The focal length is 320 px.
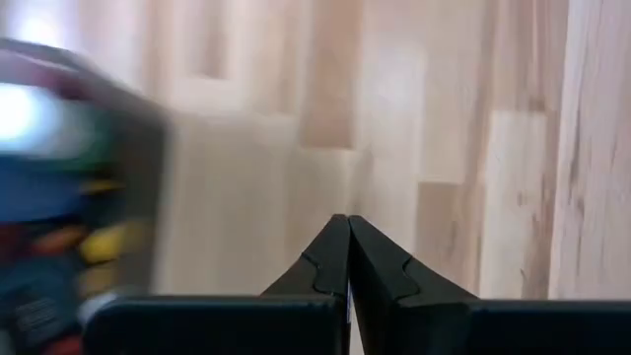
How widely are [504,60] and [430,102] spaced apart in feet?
0.18

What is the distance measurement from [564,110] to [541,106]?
0.047 feet

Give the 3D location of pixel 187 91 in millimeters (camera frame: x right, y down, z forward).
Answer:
(-89, -61, 217)

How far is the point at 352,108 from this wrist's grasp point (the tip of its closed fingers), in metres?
0.12

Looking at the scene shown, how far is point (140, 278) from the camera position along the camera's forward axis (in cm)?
20.3

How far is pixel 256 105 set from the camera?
215mm

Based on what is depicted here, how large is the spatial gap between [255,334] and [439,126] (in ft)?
0.65

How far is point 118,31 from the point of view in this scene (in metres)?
0.22

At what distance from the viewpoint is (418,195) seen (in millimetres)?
209

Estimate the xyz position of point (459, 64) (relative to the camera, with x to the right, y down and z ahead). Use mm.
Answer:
(92, -75, 205)

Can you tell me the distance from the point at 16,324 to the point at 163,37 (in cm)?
18.3

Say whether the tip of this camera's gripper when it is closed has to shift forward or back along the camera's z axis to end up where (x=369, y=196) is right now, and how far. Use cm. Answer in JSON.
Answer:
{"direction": "forward", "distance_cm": 10.1}

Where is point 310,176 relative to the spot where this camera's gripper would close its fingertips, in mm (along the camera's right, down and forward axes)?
(-15, -22, 104)

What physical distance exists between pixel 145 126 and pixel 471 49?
0.21 m

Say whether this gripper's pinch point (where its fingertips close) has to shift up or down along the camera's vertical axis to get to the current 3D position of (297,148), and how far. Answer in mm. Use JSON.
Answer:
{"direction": "up", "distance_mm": 40}

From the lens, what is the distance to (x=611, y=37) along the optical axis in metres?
0.20

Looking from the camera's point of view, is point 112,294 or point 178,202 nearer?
point 112,294

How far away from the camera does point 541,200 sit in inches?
8.01

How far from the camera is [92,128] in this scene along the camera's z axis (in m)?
0.14

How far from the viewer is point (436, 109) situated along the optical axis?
0.679ft

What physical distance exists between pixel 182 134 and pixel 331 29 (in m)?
0.12

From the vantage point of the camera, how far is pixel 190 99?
0.713 feet

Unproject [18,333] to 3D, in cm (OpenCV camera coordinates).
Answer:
(-14.3, 7.3, 15.1)
